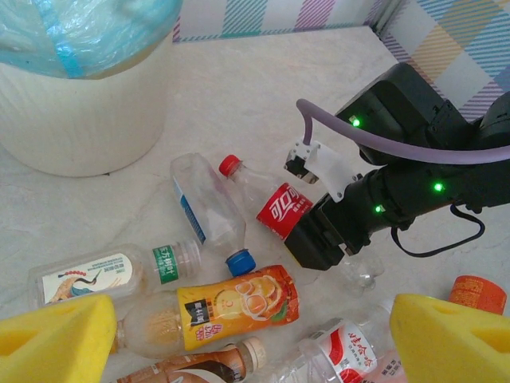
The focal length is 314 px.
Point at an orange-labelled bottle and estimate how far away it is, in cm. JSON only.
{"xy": [240, 303], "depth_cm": 31.4}
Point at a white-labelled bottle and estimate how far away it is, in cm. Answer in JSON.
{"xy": [104, 275], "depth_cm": 29.9}
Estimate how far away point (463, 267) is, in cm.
47.4
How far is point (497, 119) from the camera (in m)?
0.211
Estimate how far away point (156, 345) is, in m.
0.294
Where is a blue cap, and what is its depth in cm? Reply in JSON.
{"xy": [241, 263], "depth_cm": 35.7}
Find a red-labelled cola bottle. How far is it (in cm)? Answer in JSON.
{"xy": [279, 209], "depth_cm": 37.3}
